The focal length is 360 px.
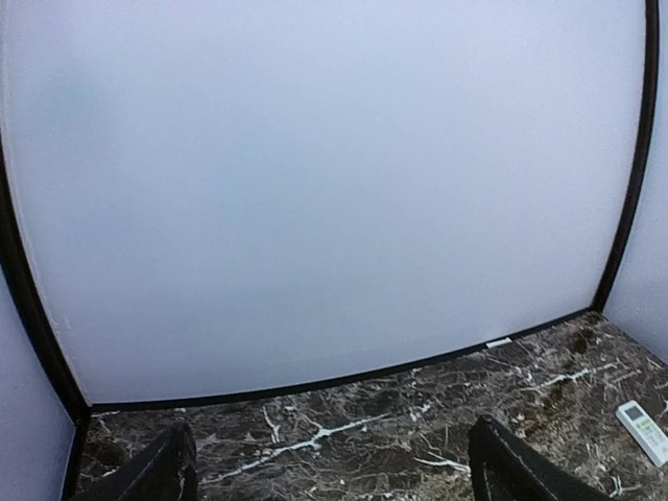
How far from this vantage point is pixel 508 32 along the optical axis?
432 millimetres

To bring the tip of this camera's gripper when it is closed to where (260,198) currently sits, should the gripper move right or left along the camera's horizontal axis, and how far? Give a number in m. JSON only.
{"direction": "left", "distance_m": 0.084}

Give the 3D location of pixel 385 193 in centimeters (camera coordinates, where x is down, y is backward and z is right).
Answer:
(-8.0, -48.5, 8.3)

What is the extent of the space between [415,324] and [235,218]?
1.164ft

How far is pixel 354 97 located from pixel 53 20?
0.39m

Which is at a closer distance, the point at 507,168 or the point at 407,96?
the point at 407,96

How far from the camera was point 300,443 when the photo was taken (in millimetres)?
444

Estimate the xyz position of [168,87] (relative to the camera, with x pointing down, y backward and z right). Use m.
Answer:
(-0.189, -0.355, -0.180)

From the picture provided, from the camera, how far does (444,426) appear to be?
18.42 inches

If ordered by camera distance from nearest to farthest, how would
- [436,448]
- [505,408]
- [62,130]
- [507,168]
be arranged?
[62,130] < [436,448] < [505,408] < [507,168]

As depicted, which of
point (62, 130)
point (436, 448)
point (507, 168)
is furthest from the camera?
point (507, 168)

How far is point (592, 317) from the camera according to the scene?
70.9 cm

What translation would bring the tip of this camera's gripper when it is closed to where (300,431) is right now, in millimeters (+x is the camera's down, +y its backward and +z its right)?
(200, -370, -38)

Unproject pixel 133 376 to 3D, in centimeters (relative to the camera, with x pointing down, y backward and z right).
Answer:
(19.7, -48.8, -30.5)

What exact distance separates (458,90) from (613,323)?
0.78 meters

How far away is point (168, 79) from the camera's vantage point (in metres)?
0.35

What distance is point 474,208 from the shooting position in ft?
1.77

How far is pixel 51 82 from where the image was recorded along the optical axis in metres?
0.30

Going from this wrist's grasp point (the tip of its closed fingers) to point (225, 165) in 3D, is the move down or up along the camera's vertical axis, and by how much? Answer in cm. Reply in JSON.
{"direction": "up", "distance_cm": 15.8}

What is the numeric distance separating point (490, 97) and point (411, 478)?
21.59 inches

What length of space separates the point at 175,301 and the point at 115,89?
0.942ft

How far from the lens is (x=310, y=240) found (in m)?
0.48

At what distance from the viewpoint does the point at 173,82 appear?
35.4 cm

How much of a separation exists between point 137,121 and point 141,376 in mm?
379

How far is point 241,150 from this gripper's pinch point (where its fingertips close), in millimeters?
377

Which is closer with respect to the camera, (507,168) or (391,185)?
(391,185)
